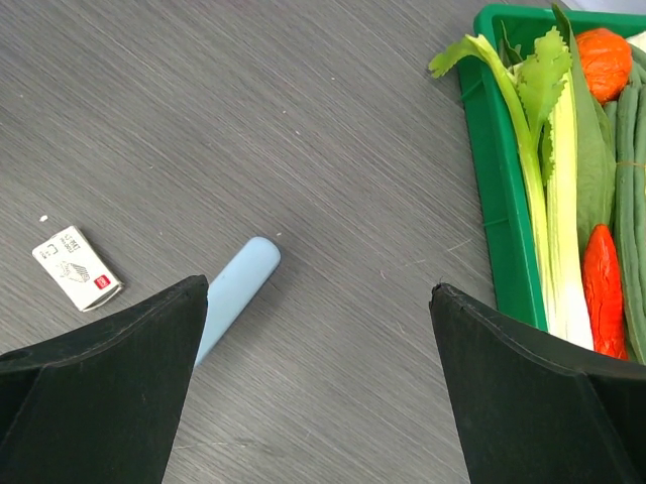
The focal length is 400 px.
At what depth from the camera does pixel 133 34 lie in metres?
0.322

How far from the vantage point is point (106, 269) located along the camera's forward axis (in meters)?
0.278

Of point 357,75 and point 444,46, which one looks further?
point 444,46

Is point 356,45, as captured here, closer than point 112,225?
No

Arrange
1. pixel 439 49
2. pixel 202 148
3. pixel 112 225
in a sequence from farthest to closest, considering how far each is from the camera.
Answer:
pixel 439 49
pixel 202 148
pixel 112 225

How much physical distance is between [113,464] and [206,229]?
24.0cm

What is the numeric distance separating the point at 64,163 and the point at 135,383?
26.8 cm

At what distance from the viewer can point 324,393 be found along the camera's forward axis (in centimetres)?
31.6

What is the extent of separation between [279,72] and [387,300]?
8.72 inches

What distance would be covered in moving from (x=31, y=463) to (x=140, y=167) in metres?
0.278

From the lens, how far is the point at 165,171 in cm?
31.2

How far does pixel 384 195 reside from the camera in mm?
354

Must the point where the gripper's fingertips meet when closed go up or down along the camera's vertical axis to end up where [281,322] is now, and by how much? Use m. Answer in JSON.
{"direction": "down", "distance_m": 0.047}

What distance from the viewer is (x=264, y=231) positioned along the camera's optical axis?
0.324 metres

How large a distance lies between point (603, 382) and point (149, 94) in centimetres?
34.7

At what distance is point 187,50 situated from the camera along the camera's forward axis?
0.330 metres

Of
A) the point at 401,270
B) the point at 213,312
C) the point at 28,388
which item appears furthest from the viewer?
the point at 401,270

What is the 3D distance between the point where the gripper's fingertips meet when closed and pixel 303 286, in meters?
0.177

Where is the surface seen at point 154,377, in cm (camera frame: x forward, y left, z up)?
(10.6, 4.6, -3.7)

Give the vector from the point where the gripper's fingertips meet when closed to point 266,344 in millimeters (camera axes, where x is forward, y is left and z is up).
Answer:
(162, 43, -63)

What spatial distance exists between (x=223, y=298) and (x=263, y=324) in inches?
2.37

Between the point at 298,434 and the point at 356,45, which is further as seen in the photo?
the point at 356,45

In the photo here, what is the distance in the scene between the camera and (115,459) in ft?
0.283

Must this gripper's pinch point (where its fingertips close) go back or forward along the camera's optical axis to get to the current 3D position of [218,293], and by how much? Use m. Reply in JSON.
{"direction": "forward", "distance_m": 0.114}

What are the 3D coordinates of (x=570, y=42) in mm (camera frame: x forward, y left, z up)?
(313, -197, 160)

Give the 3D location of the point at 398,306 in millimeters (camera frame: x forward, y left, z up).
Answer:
(342, -64, -56)

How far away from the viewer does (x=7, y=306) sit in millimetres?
274
